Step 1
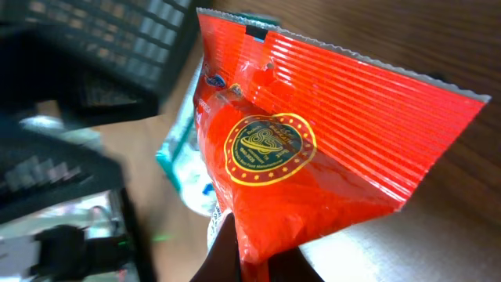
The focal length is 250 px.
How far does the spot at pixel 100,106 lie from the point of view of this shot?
0.164 meters
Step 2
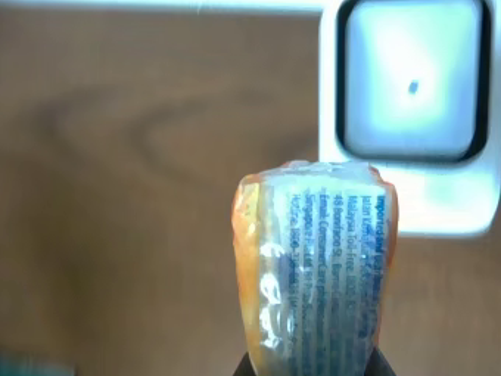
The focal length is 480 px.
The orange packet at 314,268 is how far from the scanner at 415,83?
0.181 meters
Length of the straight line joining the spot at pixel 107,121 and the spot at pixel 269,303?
0.329 meters
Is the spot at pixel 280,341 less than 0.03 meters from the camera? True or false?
false
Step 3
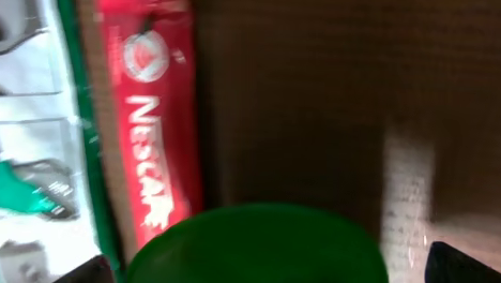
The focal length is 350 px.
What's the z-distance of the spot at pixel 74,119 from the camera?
0.126 meters
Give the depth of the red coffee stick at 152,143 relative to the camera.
0.112 meters
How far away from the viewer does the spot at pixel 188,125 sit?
0.111 meters
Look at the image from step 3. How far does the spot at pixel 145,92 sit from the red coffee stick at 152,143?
0.016 meters
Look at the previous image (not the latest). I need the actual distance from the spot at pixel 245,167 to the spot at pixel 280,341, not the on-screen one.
0.260 meters
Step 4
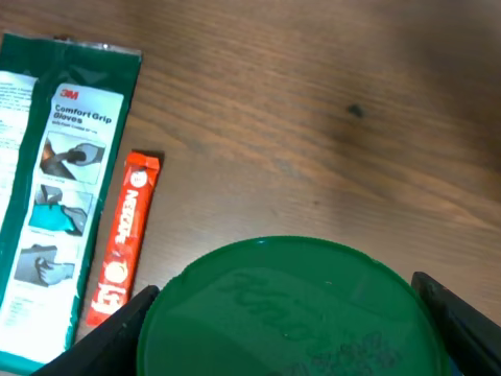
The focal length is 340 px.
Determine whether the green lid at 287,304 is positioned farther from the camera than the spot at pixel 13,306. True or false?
false
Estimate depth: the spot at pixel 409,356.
0.067 meters
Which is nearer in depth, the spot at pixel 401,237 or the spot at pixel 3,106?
the spot at pixel 401,237
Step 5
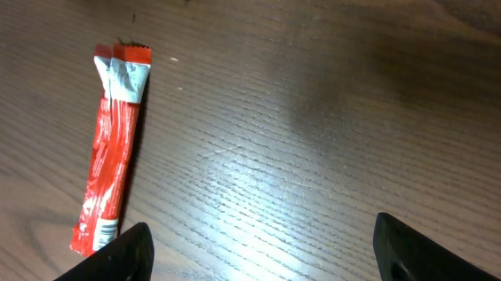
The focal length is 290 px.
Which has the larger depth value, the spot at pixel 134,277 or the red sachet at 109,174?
the red sachet at 109,174
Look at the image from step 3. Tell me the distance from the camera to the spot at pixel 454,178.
0.097 meters
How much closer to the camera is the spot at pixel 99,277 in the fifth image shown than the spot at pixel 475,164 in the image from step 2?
0.150 meters
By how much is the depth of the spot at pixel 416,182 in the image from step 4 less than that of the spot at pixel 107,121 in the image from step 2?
0.088 meters
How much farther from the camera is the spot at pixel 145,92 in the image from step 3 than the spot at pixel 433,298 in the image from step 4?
0.033 meters
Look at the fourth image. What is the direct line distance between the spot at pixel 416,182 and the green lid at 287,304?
0.255 meters
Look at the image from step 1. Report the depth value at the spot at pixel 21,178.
0.101 meters
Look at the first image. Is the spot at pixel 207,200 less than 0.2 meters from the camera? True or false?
false
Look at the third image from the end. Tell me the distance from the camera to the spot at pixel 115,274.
0.088 meters
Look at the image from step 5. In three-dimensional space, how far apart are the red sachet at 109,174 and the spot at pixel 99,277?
0.140 meters
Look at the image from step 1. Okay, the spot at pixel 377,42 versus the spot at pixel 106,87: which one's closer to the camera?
the spot at pixel 106,87
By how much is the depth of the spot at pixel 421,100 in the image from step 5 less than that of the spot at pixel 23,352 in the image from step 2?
0.213 meters
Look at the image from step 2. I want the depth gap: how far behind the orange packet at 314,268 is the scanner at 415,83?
0.155 meters
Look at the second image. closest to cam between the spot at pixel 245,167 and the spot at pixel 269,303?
the spot at pixel 269,303
